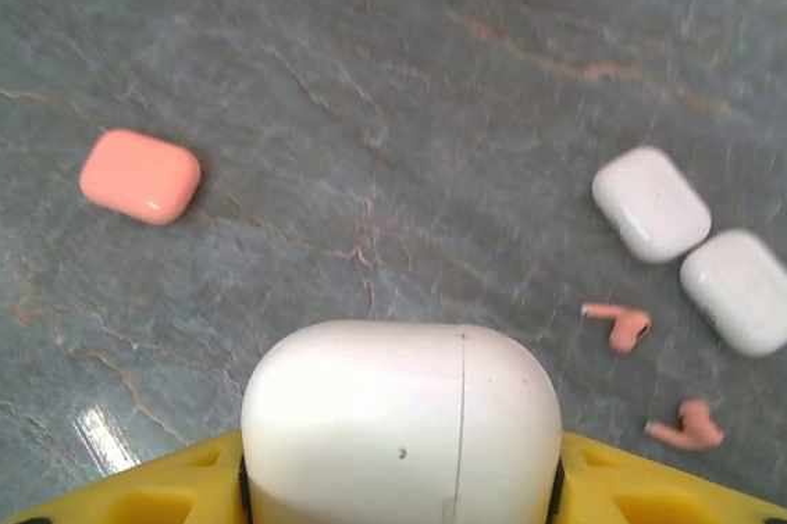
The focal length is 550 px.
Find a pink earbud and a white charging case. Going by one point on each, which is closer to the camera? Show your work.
Pink earbud: pixel (698, 434), depth: about 25.0 cm
White charging case: pixel (402, 444), depth: about 6.6 cm
Depths: 6.6 < 25.0
Answer: white charging case
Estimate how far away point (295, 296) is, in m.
0.283
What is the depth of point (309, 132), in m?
0.313
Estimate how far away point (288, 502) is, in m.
0.071
